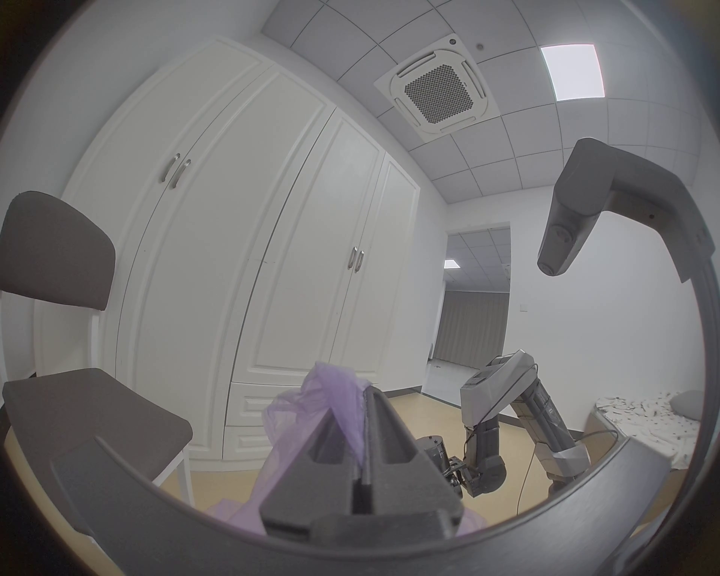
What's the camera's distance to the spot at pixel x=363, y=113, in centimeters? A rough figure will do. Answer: That's 162 cm.
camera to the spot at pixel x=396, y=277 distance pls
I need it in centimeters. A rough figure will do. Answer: That's 113 cm.
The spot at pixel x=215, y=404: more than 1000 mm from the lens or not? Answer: no
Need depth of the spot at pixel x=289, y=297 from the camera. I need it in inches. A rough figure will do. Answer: Roughly 28 in.
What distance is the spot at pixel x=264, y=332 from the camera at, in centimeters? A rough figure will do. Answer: Somewhere near 64 cm.
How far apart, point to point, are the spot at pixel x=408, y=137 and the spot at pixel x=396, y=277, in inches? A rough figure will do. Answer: My estimate is 76 in.
